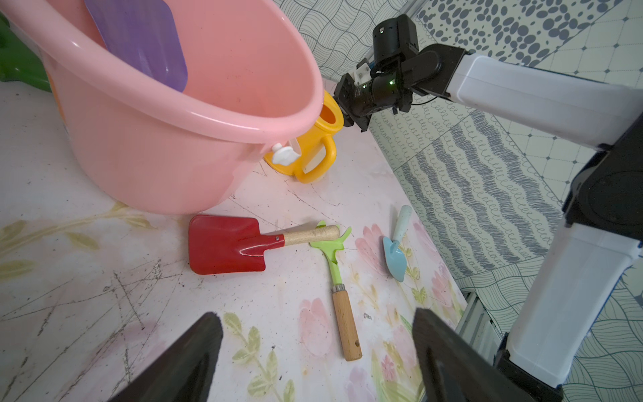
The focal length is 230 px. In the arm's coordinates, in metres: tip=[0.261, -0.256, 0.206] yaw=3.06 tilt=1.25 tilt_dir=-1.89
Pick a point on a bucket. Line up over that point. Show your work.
Bucket: at (168, 148)
Spot straight below the gripper: (206, 366)
Error right in the picture ≈ -0.087 m
Error up in the picture ≈ 0.096 m
Picture right, in the arm's axes = (cos(yaw), sin(yaw)) = (cos(3.06), sin(3.06)) = (-0.997, 0.082)
Picture up, in the arm's axes = (-sin(yaw), cos(yaw)) = (-0.082, -0.997)
Move = error right · picture right + error up · picture up = -0.087 · (-0.997, 0.082) + 0.096 · (-0.082, -0.997) = (0.079, -0.103) m
Goal = tip + move = (0.261, -0.256) + (0.079, -0.103) = (0.340, -0.359) m
Distance to move = √(0.079² + (-0.103)²) = 0.130 m
Lined up before moving (within 0.02 m)? 0.130 ≥ 0.02, so no
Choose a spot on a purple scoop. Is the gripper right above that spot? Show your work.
Purple scoop: at (137, 28)
Spot straight below the gripper: (206, 366)
Error right in the picture ≈ -0.162 m
Error up in the picture ≈ 0.228 m
Picture right, in the arm's axes = (cos(yaw), sin(yaw)) = (cos(3.06), sin(3.06)) = (-0.997, 0.082)
Picture up, in the arm's axes = (-sin(yaw), cos(yaw)) = (-0.082, -0.997)
Move = error right · picture right + error up · picture up = -0.162 · (-0.997, 0.082) + 0.228 · (-0.082, -0.997) = (0.143, -0.241) m
Goal = tip + move = (0.261, -0.256) + (0.143, -0.241) = (0.404, -0.497) m
Distance to move = √(0.143² + (-0.241)²) = 0.280 m
Lined up (within 0.02 m)? 0.280 ≥ 0.02, so no
